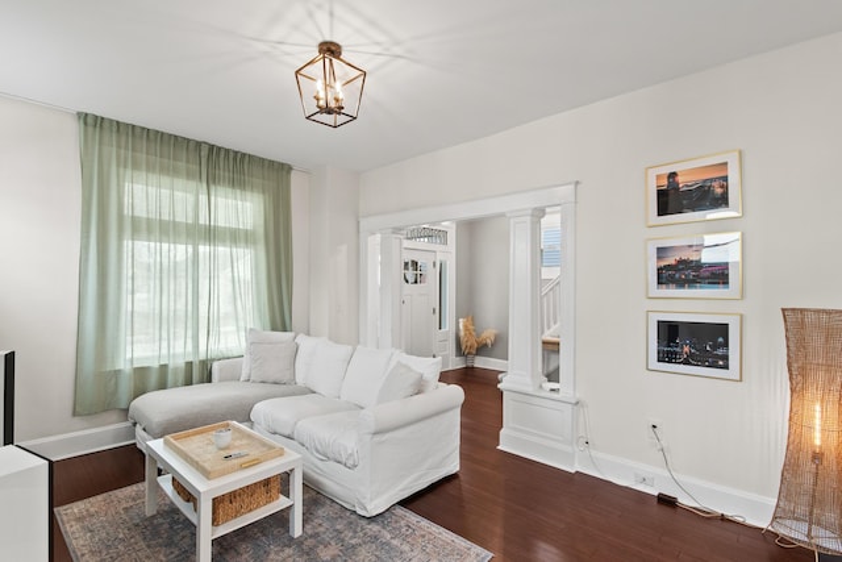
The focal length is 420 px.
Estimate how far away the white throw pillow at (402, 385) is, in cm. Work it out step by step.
Opposite edges: (379, 387), (424, 387)
Real span ≈ 30.6 cm
Span in the image = 424 − 379 = 45 px
Distance = focal length × real span ÷ span in the image = 420 × 30.6 ÷ 45 = 285.6 cm
